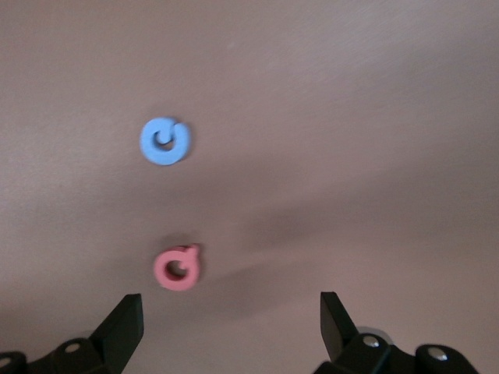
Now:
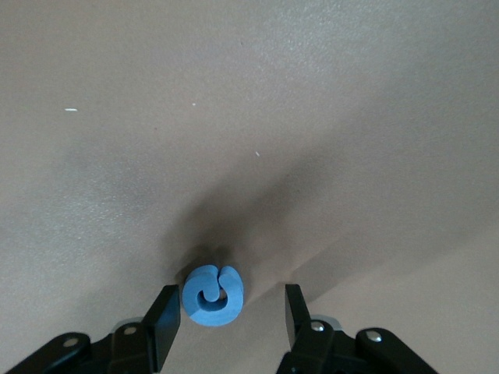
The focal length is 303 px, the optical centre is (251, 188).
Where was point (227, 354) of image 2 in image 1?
[159, 197]
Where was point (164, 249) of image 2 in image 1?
[142, 94]
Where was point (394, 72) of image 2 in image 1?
[339, 20]
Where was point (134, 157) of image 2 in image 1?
[145, 16]
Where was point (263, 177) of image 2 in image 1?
[229, 64]
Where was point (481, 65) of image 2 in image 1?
[398, 36]
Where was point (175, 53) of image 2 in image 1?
out of view
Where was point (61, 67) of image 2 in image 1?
out of view
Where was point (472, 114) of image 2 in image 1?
[384, 70]
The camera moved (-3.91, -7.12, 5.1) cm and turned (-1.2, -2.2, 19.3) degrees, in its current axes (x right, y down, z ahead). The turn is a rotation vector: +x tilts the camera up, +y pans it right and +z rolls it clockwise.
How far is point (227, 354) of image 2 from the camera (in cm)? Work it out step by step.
Same point in image 1: (159, 197)
Lens distortion: small
With the camera's turn undone = (159, 197) rotated by (1.2, 2.2, -19.3) degrees = (178, 218)
Shift in y = 218 − 354 = -136 px
Pixels from centre = 218 − 188 = 30 px
Depth = (focal length × move down − pixels from centre × move ahead) ÷ shift = (303 × (-7.12) − 30 × 5.1) ÷ (-136) = (-2157.36 − 153) ÷ (-136) = -2310.36 ÷ (-136) = 17.0 cm
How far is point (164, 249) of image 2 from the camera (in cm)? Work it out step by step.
Same point in image 1: (142, 94)
Lens distortion: small
With the camera's turn undone = (142, 94) rotated by (1.2, 2.2, -19.3) degrees = (129, 128)
Shift in y = 128 − 249 = -121 px
Pixels from centre = 128 − 188 = -60 px
Depth = (focal length × move down − pixels from centre × move ahead) ÷ shift = (303 × (-7.12) − (-60) × 5.1) ÷ (-121) = (-2157.36 − (-306)) ÷ (-121) = -1851.36 ÷ (-121) = 15.3 cm
